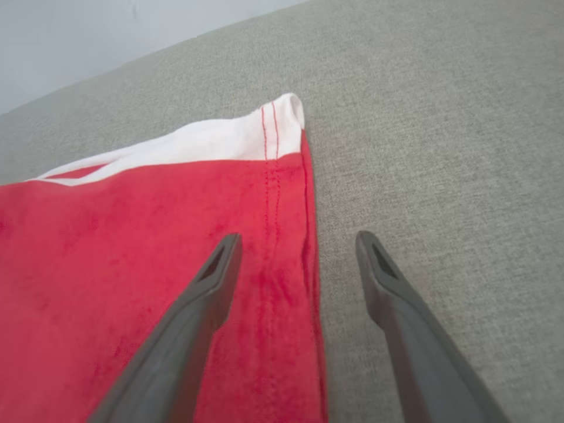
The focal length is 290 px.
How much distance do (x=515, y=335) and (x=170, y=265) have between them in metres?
0.131

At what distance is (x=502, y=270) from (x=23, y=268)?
8.44 inches

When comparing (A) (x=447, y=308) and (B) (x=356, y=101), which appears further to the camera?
(B) (x=356, y=101)

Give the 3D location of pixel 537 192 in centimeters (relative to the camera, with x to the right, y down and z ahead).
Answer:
(9.7, -0.8, 10.0)

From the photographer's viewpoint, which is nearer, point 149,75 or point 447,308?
point 447,308

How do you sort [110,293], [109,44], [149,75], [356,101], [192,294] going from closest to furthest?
[192,294] < [110,293] < [356,101] < [149,75] < [109,44]

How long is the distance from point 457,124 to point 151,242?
5.94 inches

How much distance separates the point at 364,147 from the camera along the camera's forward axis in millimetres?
136

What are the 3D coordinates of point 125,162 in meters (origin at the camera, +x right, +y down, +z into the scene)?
(-0.085, -0.027, 0.168)

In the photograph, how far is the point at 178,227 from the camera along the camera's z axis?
0.137 metres

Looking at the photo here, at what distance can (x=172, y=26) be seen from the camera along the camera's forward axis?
0.433m

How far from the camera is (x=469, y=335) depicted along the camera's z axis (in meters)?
0.083

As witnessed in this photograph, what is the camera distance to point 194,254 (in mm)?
128

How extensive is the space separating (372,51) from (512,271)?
152 mm

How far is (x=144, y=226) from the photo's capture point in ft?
0.467

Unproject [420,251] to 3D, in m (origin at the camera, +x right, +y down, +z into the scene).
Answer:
(0.051, 0.015, 0.101)

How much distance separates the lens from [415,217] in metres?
0.109

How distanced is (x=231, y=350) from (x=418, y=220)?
8.5 centimetres

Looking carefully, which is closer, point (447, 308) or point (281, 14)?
point (447, 308)

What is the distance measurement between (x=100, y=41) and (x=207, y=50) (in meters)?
0.292

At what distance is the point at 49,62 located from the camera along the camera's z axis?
0.465 m

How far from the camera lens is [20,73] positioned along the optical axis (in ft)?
1.560

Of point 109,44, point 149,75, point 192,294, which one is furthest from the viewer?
point 109,44
